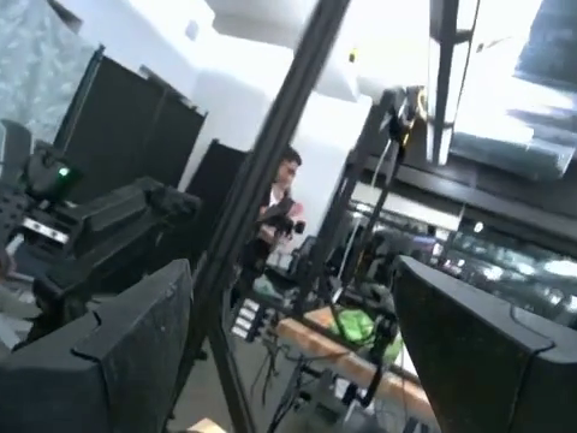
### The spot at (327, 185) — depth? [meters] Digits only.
3.53

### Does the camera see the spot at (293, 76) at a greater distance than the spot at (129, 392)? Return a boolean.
true

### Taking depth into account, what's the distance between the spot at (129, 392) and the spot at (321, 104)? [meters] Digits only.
3.64

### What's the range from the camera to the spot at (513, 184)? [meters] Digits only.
3.67

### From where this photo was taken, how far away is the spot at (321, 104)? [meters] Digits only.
3.54

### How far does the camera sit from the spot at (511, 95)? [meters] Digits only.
2.78

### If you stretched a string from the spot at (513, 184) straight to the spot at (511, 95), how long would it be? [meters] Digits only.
1.16

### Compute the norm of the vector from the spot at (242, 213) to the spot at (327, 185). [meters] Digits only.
3.07

